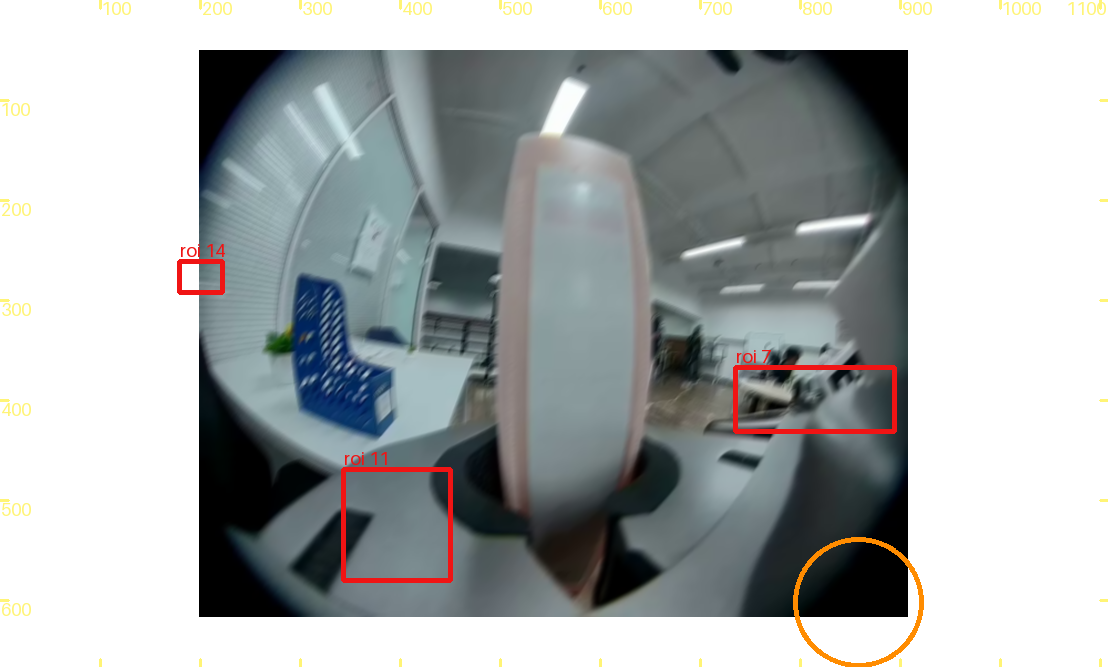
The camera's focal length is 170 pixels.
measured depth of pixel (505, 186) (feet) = 8.1
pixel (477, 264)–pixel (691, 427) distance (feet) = 19.0
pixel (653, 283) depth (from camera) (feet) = 13.5
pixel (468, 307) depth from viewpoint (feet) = 16.5
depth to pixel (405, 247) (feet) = 4.9
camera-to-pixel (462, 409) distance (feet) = 3.3
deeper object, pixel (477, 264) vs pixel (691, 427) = pixel (477, 264)
